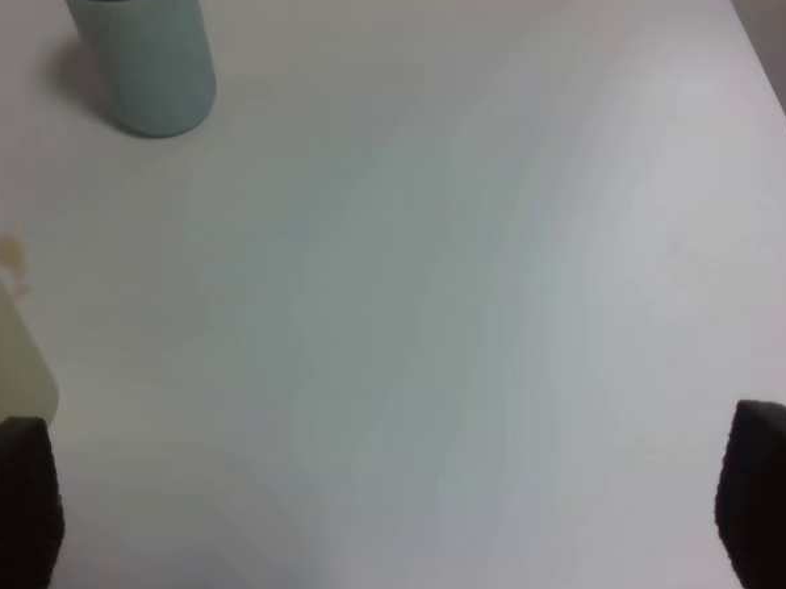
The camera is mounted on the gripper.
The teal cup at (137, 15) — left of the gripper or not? yes
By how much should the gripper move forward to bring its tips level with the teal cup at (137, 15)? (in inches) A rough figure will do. 12 in
